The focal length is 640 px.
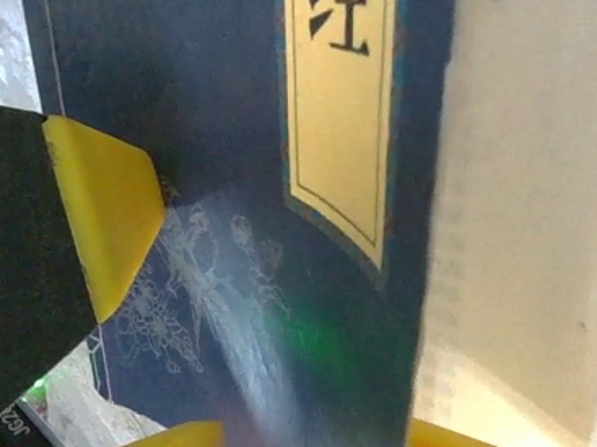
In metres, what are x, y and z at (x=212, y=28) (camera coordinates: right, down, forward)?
(-0.015, -0.035, 0.111)

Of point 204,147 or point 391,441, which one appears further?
point 204,147

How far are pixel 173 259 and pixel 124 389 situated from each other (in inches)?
2.07

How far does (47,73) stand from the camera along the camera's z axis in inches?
5.84

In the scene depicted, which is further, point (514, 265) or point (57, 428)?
point (57, 428)

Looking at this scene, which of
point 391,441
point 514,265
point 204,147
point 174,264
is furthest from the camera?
point 174,264

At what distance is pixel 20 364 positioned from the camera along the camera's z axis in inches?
3.80

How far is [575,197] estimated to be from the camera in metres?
0.093

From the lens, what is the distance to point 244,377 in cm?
13.6

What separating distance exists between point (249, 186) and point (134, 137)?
3.6 cm

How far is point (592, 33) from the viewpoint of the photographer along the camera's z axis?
0.084 metres

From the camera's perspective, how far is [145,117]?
0.132 metres

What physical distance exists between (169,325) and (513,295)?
3.26 inches

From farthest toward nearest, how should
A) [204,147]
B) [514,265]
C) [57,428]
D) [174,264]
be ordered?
[57,428] > [174,264] > [204,147] > [514,265]

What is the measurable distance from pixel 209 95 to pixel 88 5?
3.8cm

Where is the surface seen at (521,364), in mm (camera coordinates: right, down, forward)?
(38, 24, 109)

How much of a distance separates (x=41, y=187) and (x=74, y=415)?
147 mm

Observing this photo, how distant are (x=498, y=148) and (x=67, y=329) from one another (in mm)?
73

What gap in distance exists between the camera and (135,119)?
13.4cm

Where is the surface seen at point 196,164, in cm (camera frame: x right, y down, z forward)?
(-2.0, -1.2, 12.6)

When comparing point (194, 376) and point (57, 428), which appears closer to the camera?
point (194, 376)

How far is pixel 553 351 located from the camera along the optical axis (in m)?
0.104

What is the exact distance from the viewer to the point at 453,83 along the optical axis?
9.7 centimetres
